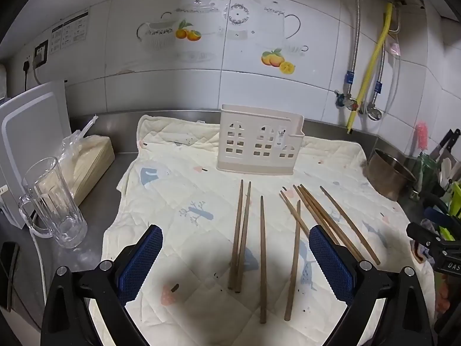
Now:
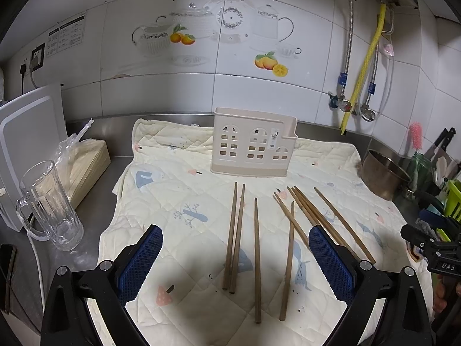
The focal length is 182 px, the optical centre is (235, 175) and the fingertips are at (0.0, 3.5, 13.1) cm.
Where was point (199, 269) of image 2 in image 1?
[204, 268]
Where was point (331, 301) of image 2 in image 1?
[336, 301]
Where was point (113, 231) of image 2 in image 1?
[118, 229]
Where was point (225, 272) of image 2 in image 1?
[230, 271]
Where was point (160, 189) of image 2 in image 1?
[165, 187]
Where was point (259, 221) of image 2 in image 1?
[265, 220]
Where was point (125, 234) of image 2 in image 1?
[130, 232]
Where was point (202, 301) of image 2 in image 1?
[207, 301]
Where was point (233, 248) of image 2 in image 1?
[239, 247]
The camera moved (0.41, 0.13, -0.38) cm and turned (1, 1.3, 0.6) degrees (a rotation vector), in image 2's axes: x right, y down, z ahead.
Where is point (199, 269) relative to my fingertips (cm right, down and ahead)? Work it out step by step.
Match in image 1: (204, 268)
Lens distortion: too large to triangulate
Depth ≈ 22.1 cm
Right of the camera ≈ -5.0 cm
Down from the camera ≈ 12.7 cm
Offset = (right, down, depth) − fingertips = (-5.0, 12.7, 22.1) − (0.0, 3.5, 13.1) = (-5.0, 9.2, 9.0) cm
Between the fingers? no
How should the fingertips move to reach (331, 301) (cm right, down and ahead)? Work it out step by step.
Match in image 1: (336, 301)
Lens distortion: too large to triangulate
Depth ≈ 18.2 cm
Right of the camera ≈ 13.4 cm
Down from the camera ≈ 17.6 cm
Offset = (right, down, depth) − fingertips = (13.4, 17.6, 18.2) − (0.0, 3.5, 13.1) = (13.4, 14.1, 5.1) cm
Between the fingers? no
